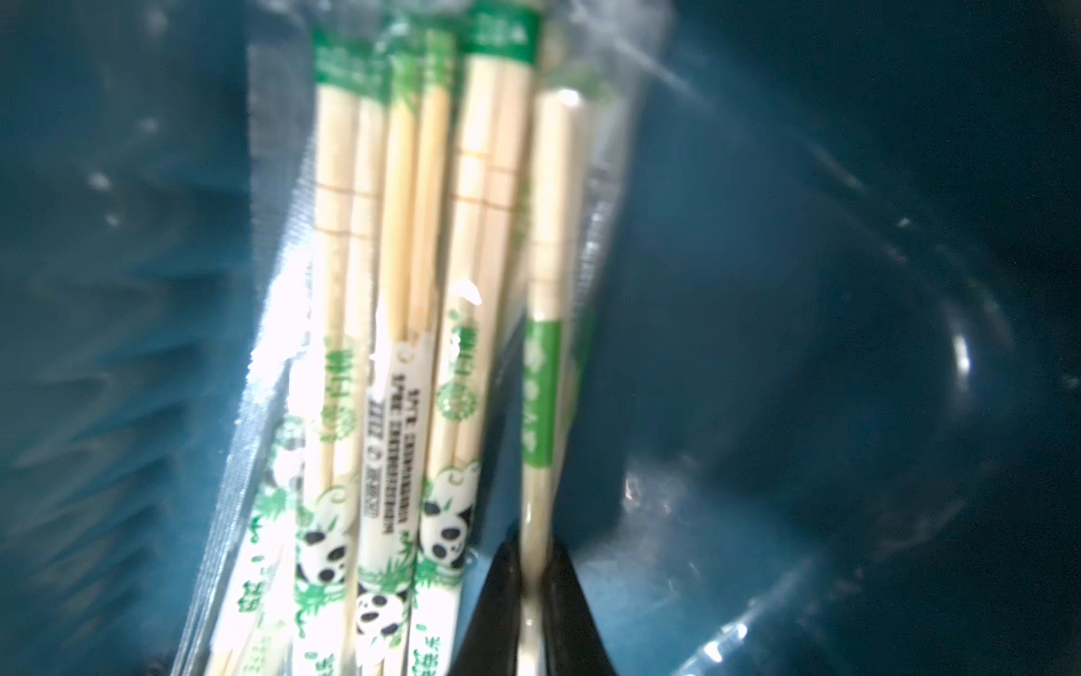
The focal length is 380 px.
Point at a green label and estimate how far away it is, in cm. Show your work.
Location: (542, 332)
Opposite edges: (535, 466), (543, 322)
Size in pixels = √((543 - 535)² + (466 - 322)²) = 144 px
Actual size ≈ 2.6 cm
Depth = focal length × actual size / size in pixels = 380 × 2.6 / 144 = 6.9 cm
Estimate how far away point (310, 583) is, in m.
0.076
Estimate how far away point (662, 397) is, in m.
0.076
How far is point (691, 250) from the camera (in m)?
0.067
